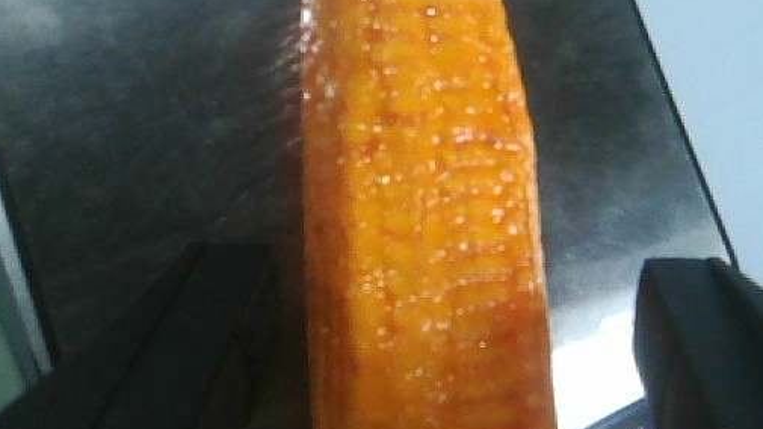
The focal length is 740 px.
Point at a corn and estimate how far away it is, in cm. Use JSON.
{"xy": [432, 414], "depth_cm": 10.4}
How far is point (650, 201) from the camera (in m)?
0.166
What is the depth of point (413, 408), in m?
0.104
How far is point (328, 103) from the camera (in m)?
0.117
